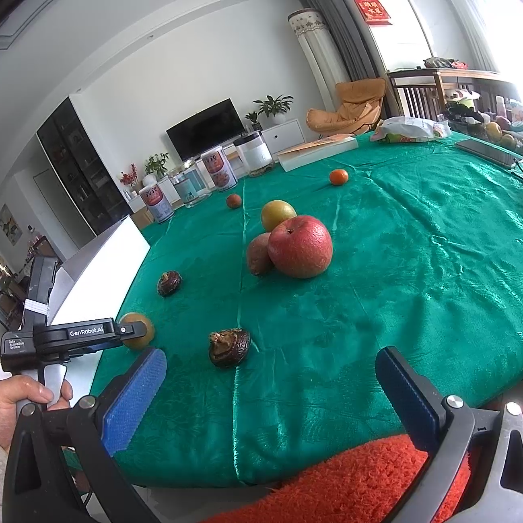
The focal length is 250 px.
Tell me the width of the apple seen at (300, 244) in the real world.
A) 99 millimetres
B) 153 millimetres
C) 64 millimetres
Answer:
C
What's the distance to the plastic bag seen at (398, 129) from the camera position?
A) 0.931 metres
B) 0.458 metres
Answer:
B
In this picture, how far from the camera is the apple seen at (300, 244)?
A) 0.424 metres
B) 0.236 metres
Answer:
B
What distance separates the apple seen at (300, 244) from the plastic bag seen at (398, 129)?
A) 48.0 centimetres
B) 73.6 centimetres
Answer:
A
